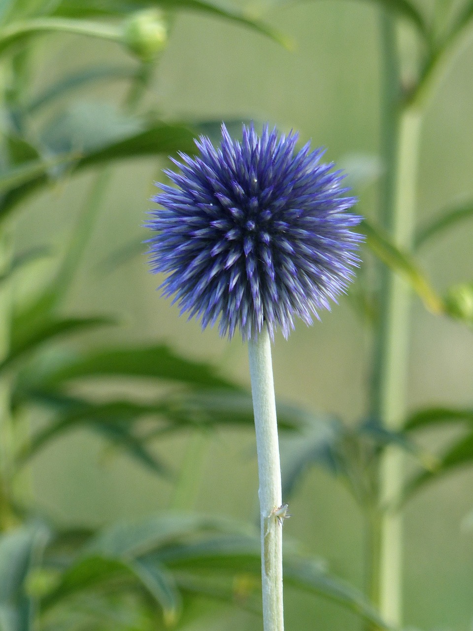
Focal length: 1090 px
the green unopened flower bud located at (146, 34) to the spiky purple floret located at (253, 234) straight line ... 0.08 meters
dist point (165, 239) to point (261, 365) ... 0.04 meters
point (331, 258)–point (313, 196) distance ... 0.01 meters
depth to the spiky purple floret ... 0.19 meters
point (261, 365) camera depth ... 0.18 meters
